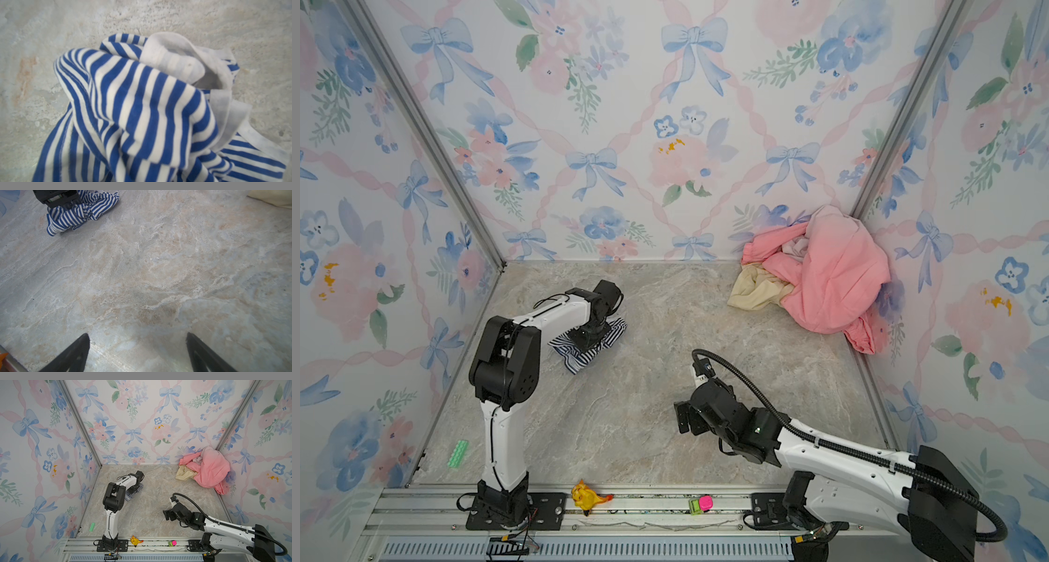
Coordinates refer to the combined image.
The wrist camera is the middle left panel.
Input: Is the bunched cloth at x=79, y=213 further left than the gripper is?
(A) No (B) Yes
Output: (B)
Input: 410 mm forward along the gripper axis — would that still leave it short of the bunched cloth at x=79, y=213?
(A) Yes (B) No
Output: (B)
